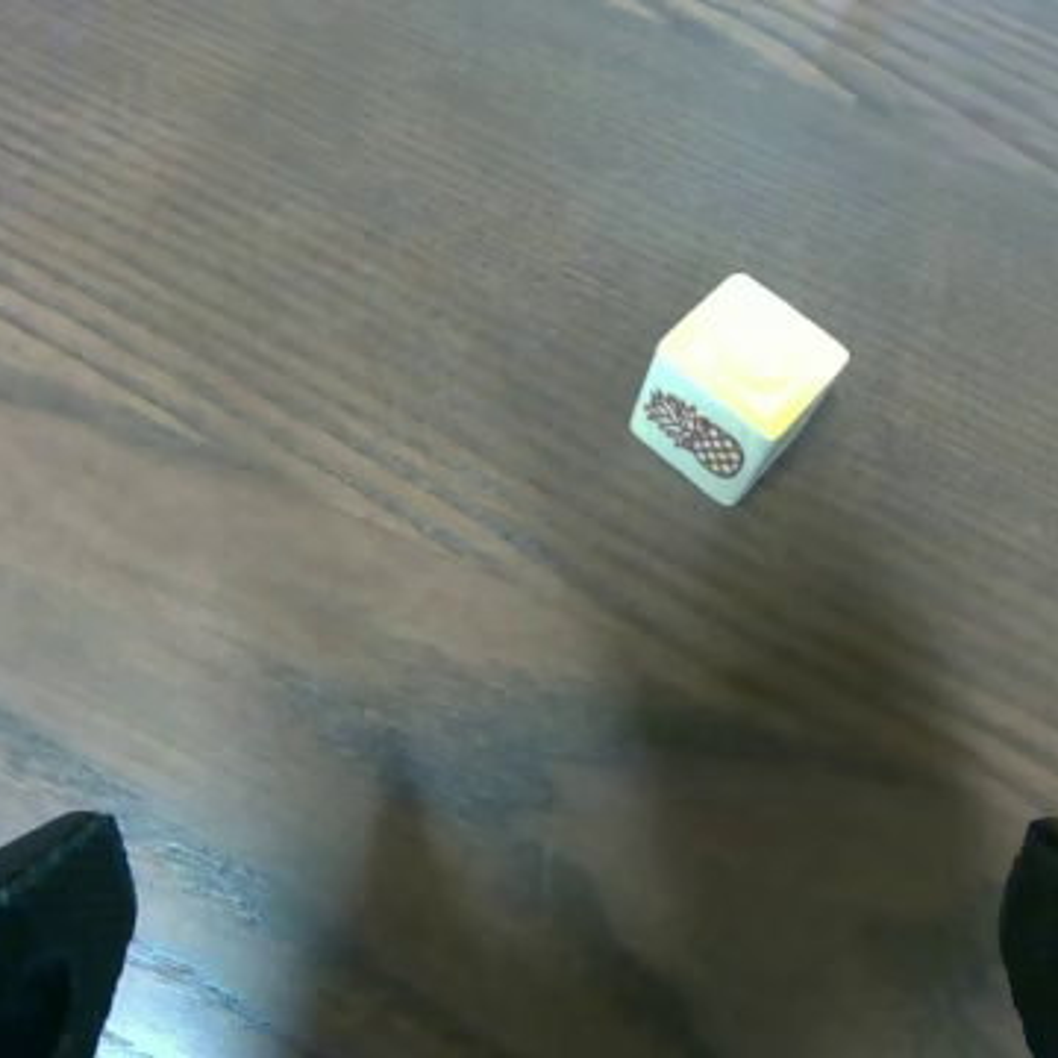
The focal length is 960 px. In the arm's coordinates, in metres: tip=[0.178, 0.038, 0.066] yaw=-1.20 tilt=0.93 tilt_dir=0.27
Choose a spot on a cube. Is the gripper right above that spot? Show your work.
Cube: at (745, 368)
Spot straight below the gripper: (489, 927)
Gap right in the image: about 0.043 m
Gap up in the image: about 0.098 m
Image right, in the arm's axes = (cos(yaw), sin(yaw)) = (cos(-1.20), sin(-1.20)) = (0.362, -0.932)
Image up, in the arm's axes = (-sin(yaw), cos(yaw)) = (0.932, 0.362)
Move = gap right * image right + gap up * image up = 0.043 * (0.362, -0.932) + 0.098 * (0.932, 0.362) = (0.107, -0.005) m
New position = tip + move = (0.178, 0.038) + (0.107, -0.005) = (0.285, 0.033) m
Length of the move = sqrt(0.107^2 + (-0.005)^2) = 0.107 m
Lined up (within 0.02 m)? 0.107 >= 0.02, so no
